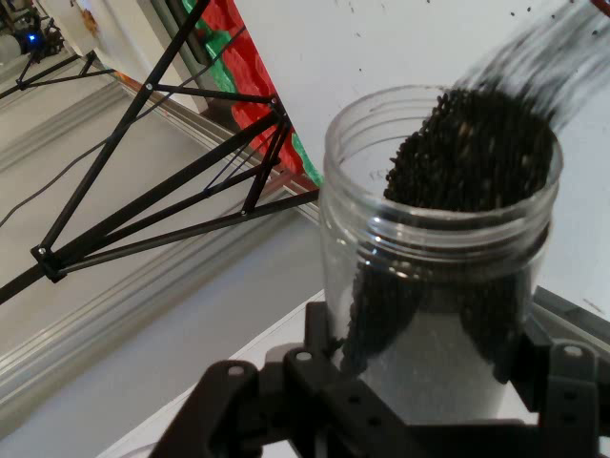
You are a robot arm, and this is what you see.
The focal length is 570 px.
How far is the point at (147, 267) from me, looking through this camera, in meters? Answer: ~1.130 meters.
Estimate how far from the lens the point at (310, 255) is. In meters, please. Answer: ~1.077 meters.
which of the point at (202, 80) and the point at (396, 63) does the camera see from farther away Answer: The point at (202, 80).
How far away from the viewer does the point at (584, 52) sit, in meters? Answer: ~0.321 meters.
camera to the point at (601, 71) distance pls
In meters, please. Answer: ~0.319 meters.
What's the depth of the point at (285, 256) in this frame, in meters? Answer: ~1.111 meters.
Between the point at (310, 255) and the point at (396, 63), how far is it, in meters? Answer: ~0.617 meters.
